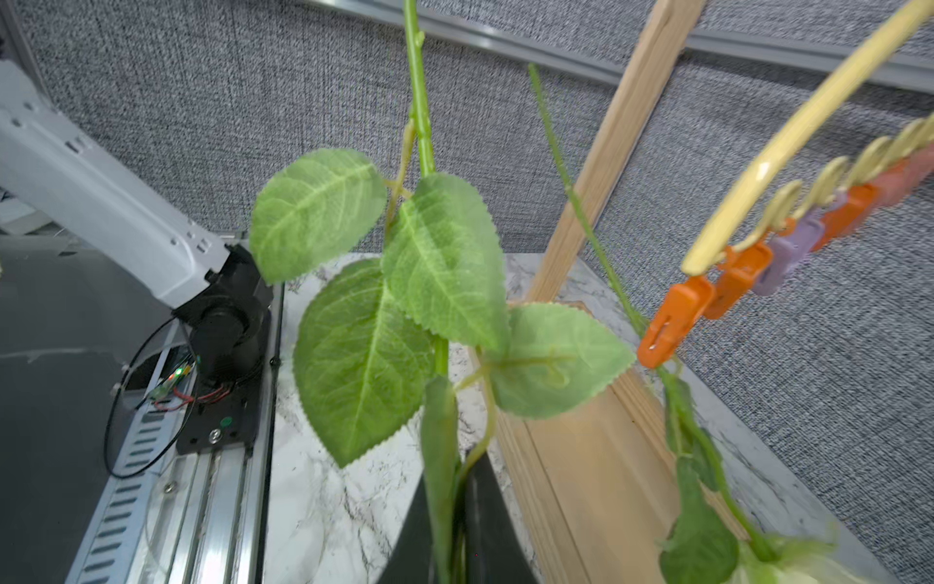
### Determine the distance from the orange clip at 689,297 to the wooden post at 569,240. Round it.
Roughly 31 cm

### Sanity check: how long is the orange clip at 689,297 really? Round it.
Roughly 6 cm

